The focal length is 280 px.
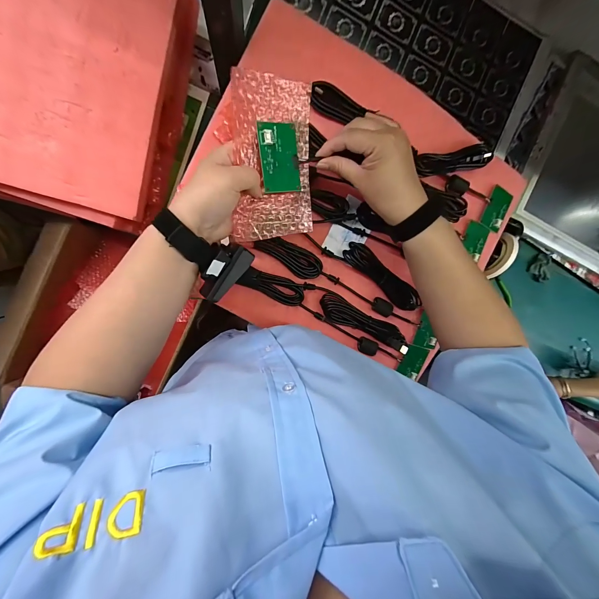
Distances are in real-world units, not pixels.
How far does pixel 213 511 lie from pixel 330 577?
71mm

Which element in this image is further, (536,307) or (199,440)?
(536,307)

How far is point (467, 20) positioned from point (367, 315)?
0.688 m

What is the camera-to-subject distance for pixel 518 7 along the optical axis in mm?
594

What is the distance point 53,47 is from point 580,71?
1015 millimetres

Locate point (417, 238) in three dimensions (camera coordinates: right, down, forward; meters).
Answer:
(0.136, -0.071, 0.319)

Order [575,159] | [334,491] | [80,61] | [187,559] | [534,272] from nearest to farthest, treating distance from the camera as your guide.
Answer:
1. [187,559]
2. [334,491]
3. [80,61]
4. [534,272]
5. [575,159]

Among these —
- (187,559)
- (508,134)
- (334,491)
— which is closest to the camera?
(187,559)

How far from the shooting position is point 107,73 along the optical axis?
40.2cm

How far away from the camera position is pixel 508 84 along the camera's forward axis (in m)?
0.617

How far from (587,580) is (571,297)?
839 mm

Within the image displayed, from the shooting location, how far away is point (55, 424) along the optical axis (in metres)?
0.215

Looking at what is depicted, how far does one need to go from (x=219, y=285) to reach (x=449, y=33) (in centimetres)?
74.9

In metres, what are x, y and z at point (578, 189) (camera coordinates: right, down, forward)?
(0.868, -0.341, 0.862)

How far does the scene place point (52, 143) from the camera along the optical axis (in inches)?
15.93

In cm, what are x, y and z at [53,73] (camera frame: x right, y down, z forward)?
(-34.5, -31.6, 38.9)

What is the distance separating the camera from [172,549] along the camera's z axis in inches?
5.62

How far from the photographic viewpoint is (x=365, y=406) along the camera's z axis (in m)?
0.223

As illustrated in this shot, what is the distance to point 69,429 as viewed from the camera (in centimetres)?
21.5

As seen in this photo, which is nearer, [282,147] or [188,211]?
[188,211]

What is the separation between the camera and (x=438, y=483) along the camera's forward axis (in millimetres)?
186

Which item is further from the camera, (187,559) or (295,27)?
(295,27)

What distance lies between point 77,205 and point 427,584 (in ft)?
1.921
